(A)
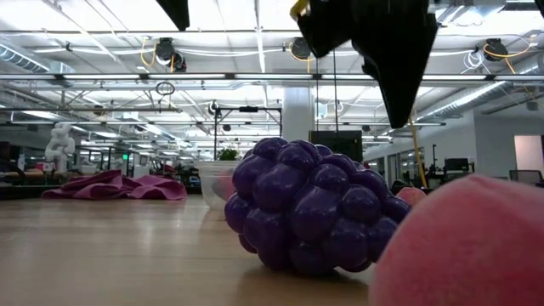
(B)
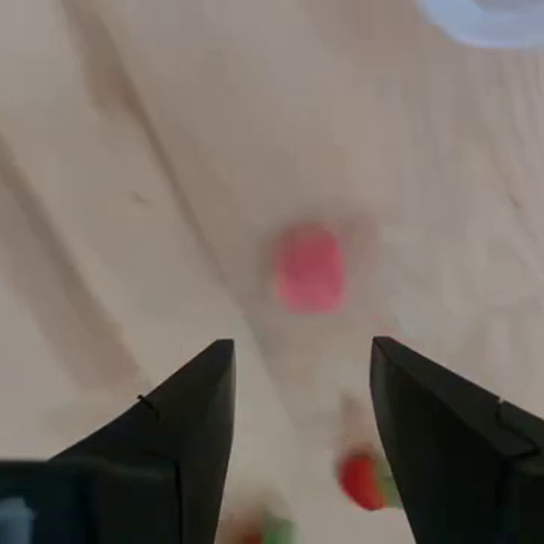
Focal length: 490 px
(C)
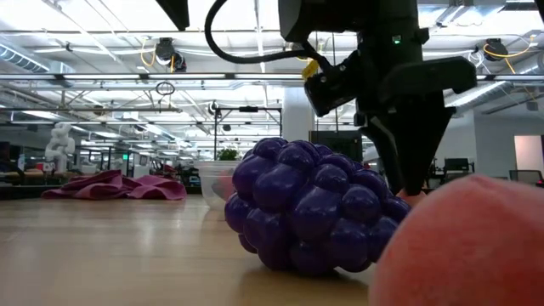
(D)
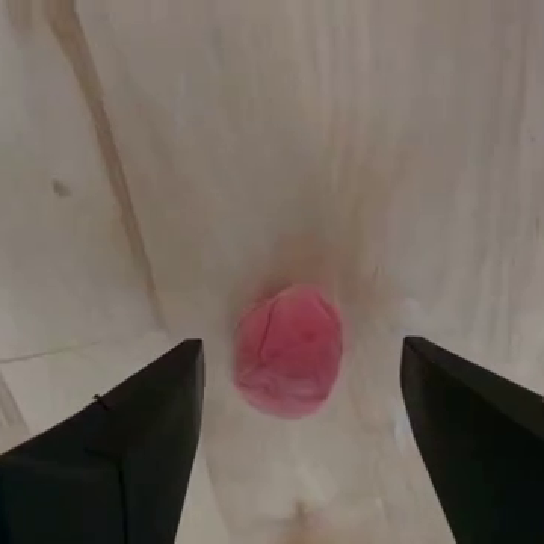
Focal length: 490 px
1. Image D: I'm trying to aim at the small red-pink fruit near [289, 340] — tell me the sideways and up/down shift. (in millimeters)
left by 3 millimeters, up by 4 millimeters
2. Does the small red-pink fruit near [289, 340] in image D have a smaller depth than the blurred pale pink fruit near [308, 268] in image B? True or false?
true
